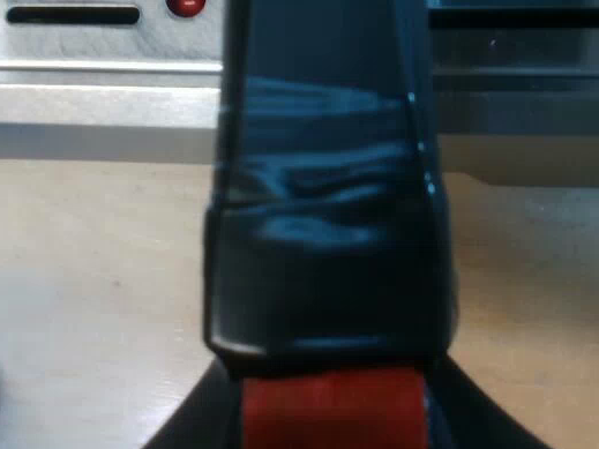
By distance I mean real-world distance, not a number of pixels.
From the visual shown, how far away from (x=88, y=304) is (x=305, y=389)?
0.585ft

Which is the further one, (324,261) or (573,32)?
(573,32)

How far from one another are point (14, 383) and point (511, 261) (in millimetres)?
173

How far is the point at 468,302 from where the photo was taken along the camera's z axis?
0.748ft

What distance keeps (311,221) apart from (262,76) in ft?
0.065

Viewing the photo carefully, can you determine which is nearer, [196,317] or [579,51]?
[579,51]

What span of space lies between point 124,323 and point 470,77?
142 mm

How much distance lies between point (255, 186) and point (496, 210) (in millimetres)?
158

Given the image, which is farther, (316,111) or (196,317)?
(196,317)

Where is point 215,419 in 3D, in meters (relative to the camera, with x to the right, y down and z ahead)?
(-0.010, 0.022, 0.081)

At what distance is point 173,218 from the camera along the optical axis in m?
0.242

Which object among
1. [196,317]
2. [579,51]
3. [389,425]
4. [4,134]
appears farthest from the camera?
[196,317]

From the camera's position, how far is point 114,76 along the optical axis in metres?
0.188

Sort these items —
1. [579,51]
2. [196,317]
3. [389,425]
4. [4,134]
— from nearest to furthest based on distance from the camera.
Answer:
[389,425]
[579,51]
[4,134]
[196,317]

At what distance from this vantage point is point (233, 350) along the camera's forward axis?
8.2 centimetres

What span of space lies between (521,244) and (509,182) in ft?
0.087

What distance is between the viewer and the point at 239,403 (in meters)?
0.084

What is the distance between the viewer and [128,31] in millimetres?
187

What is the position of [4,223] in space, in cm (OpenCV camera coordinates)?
(-10.3, 0.0, 24.9)

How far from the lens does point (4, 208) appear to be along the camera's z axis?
25.0 cm

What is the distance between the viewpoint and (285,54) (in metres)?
0.090

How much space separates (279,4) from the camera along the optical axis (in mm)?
92

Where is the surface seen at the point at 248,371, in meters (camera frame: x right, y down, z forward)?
(-0.006, 0.017, 0.083)
